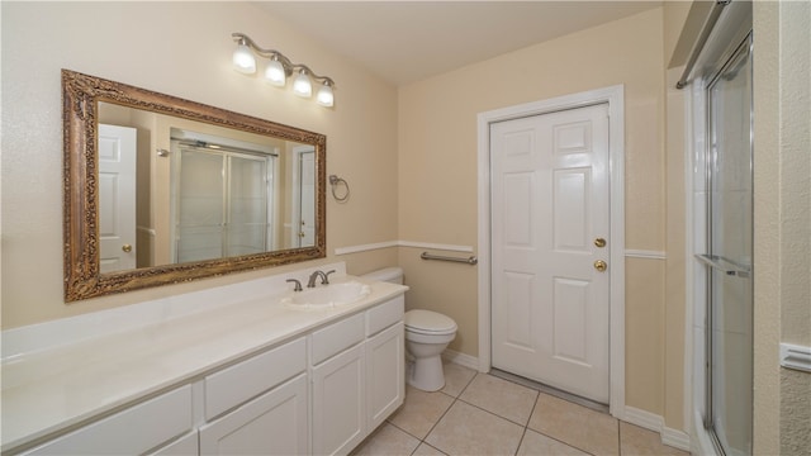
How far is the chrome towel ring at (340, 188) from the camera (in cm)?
207.4
